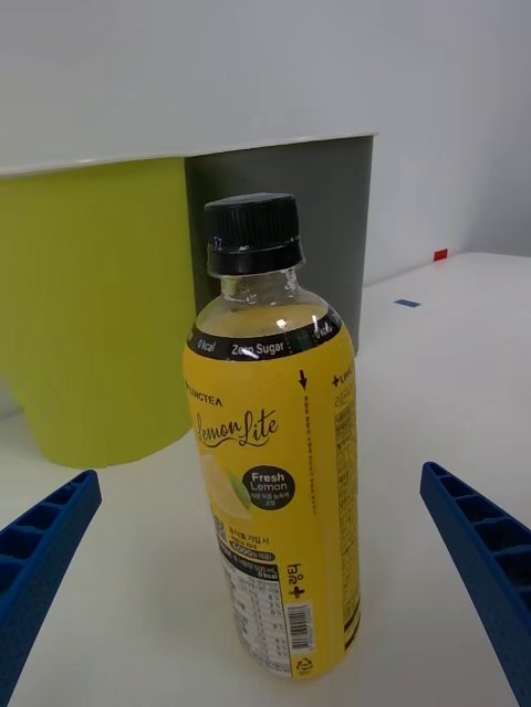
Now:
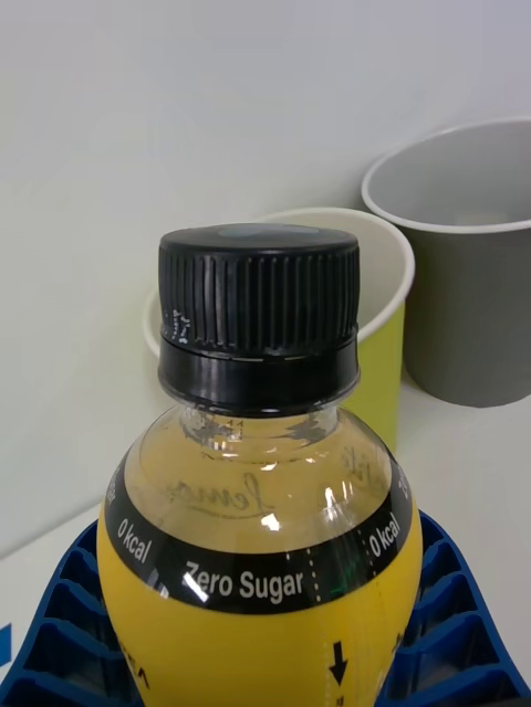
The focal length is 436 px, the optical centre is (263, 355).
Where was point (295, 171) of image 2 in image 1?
[114, 141]
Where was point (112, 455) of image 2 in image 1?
out of view
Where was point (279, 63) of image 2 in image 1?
[99, 42]
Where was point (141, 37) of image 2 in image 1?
out of view
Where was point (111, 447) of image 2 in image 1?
out of view
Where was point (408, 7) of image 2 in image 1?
[214, 44]
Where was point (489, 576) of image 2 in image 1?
hidden
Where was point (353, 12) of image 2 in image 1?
[167, 30]
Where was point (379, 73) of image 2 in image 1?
[193, 85]
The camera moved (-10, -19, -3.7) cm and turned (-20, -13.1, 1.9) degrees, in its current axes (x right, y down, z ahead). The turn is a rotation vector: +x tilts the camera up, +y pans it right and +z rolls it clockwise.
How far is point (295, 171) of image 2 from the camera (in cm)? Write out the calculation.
Match in image 1: (114, 141)
Lens distortion: small
With the camera's turn undone = (114, 141) rotated by (20, 13.1, -1.9) degrees = (183, -70)
Parallax in y = -70 − 171 = -241 px
Pixels from centre = -70 − 355 = -425 px
Depth = (focal length × move down − pixels from centre × move ahead) / parallax = (436 × (-19) − (-425) × (-3.7)) / (-241) = (-8284 − 1572.5) / (-241) = -9856.5 / (-241) = 40.9 cm
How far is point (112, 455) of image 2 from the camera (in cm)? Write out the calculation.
Match in image 1: out of view, so can't triangulate
Depth by eye ≈ 48.4 cm
